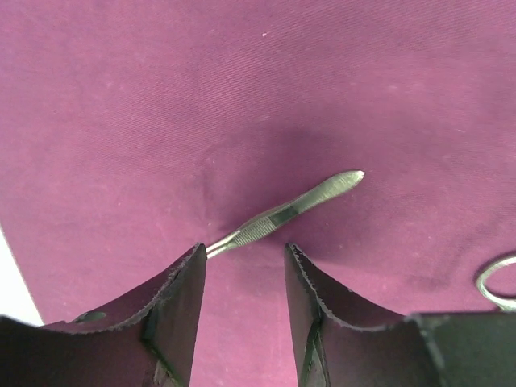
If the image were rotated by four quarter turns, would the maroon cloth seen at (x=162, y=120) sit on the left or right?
left
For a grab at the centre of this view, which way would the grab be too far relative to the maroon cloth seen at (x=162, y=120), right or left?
right
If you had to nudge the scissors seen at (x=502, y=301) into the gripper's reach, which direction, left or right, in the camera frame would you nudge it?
left
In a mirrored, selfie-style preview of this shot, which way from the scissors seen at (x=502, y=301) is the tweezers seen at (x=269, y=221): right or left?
right
